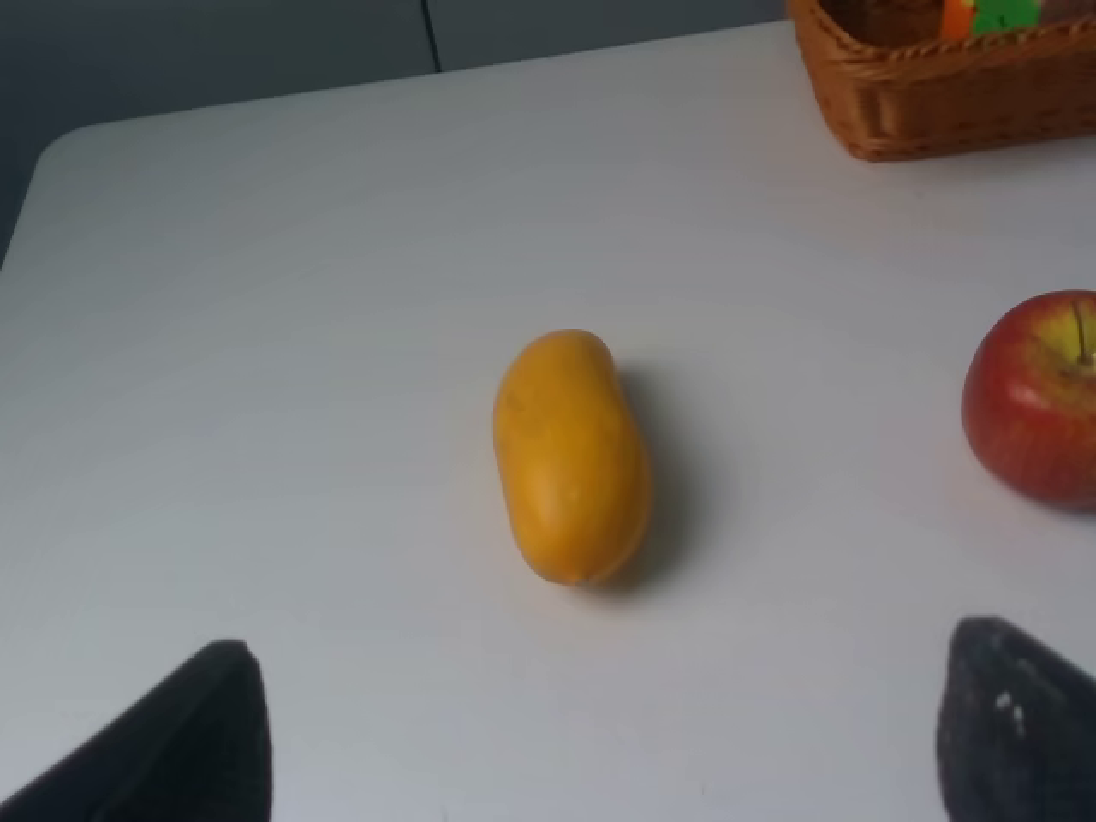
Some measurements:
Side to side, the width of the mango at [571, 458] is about 5.9 centimeters.
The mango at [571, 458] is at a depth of 39.5 centimeters.
